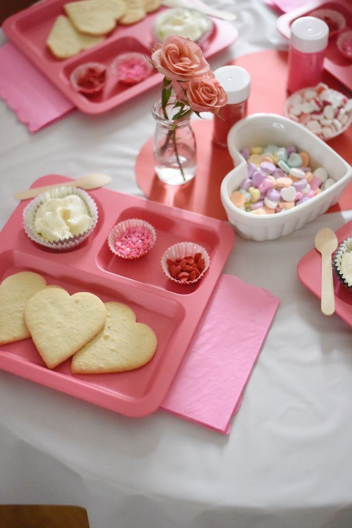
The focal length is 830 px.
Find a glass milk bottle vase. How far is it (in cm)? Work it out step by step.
Pixel: (173, 145)
Edge pixels: (170, 97), (178, 184)
Size in the image = √((178 − 170)² + (184 − 97)²) = 87 px
Real size ≈ 9.2 cm
Distance from the camera = focal length × real size ÷ size in the image = 830 × 9.2 ÷ 87 = 87.8 cm
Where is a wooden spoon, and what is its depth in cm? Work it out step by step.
Pixel: (79, 182)
Edge pixels: (15, 196), (110, 178)
Size in the image = √((110 − 15)² + (196 − 178)²) = 97 px
Real size ≈ 10.3 cm
Distance from the camera = focal length × real size ÷ size in the image = 830 × 10.3 ÷ 97 = 88.1 cm
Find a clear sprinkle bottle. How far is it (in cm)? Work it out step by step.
Pixel: (235, 101)
Edge pixels: (221, 146), (238, 66)
Size in the image = √((238 − 221)² + (146 − 66)²) = 82 px
Real size ≈ 8.6 cm
Distance from the camera = focal length × real size ÷ size in the image = 830 × 8.6 ÷ 82 = 87.0 cm
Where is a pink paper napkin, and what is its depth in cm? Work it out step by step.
Pixel: (221, 354)
Edge pixels: (192, 420), (253, 285)
Size in the image = √((253 − 192)² + (420 − 285)²) = 148 px
Real size ≈ 13.9 cm
Distance from the camera = focal length × real size ÷ size in the image = 830 × 13.9 ÷ 148 = 78.0 cm
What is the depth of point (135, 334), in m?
0.783
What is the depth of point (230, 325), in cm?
79.5
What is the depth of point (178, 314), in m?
0.802
